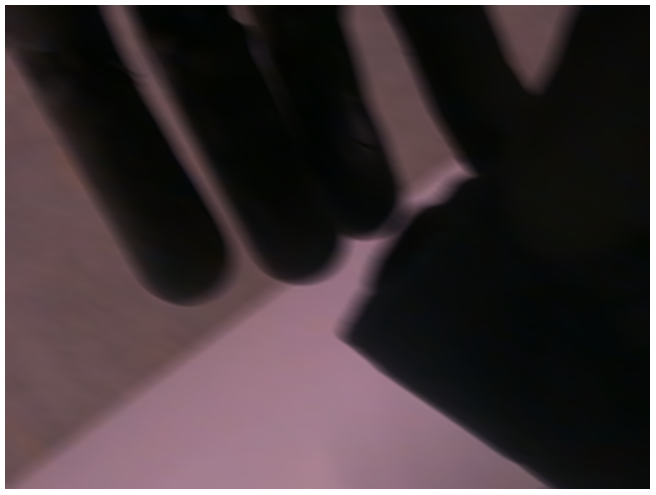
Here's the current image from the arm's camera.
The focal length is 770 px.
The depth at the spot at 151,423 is 51.7 cm.
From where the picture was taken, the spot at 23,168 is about 54.4 cm away.
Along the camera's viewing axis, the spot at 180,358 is 59.3 cm out.
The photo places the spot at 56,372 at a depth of 58.6 cm.
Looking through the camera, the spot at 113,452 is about 51.2 cm away.
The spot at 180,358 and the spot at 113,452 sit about 10.0 cm from each other.
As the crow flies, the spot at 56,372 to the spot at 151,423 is 11.2 cm.
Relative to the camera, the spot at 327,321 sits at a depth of 48.4 cm.
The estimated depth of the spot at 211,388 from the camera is 50.5 cm.
